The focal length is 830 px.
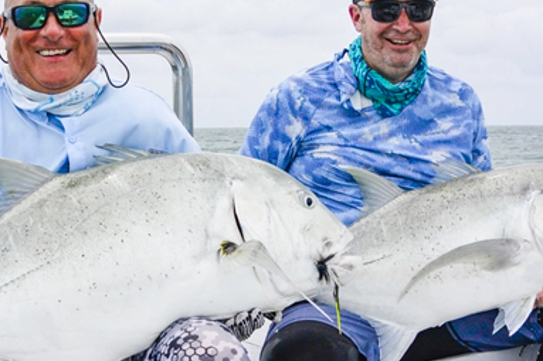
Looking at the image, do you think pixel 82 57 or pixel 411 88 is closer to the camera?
pixel 82 57

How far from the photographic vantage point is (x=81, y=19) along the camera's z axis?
2303mm

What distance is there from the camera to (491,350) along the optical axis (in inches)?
118

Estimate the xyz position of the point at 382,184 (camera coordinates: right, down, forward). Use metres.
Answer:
(0.36, 0.01, 2.73)

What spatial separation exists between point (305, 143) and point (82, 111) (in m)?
1.01

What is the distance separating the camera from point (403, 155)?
3.10 metres

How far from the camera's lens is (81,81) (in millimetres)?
2385

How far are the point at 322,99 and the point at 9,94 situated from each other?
3.98 feet

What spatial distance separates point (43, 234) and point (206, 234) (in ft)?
1.26

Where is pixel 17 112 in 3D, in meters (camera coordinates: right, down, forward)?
(-0.74, -0.20, 2.39)

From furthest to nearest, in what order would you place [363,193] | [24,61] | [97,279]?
[363,193]
[24,61]
[97,279]

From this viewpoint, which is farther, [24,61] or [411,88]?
[411,88]

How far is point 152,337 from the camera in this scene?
6.49ft

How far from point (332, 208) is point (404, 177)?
294 millimetres

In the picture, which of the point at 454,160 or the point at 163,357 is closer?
the point at 163,357

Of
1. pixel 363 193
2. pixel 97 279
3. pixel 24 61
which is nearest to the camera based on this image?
pixel 97 279

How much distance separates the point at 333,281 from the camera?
216cm

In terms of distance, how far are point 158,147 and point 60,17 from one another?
0.47 m

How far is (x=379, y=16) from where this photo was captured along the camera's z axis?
10.2ft

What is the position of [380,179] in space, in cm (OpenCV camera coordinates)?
(35, 0, 272)

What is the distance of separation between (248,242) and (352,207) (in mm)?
1157

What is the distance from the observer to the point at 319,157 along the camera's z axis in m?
3.08

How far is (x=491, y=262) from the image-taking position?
2546 millimetres
